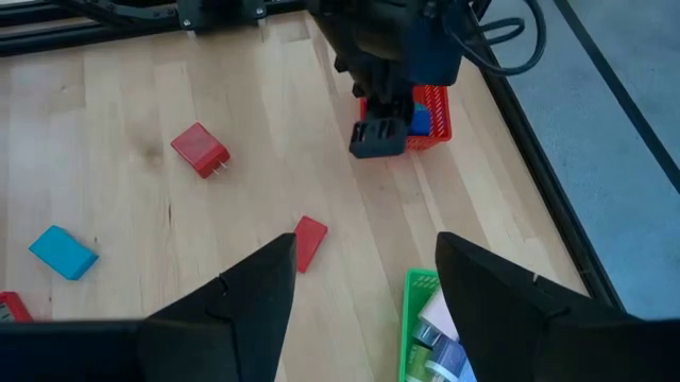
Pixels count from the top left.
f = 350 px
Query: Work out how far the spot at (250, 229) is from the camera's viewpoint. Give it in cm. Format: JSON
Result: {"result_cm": 43}
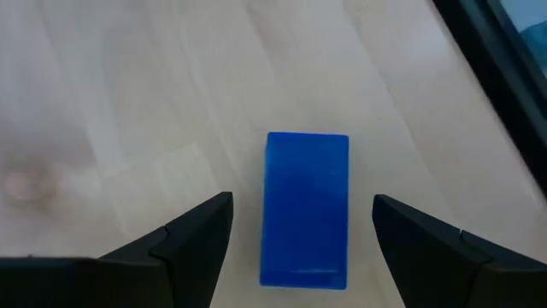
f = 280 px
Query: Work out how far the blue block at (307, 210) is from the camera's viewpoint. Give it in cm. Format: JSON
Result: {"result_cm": 11}
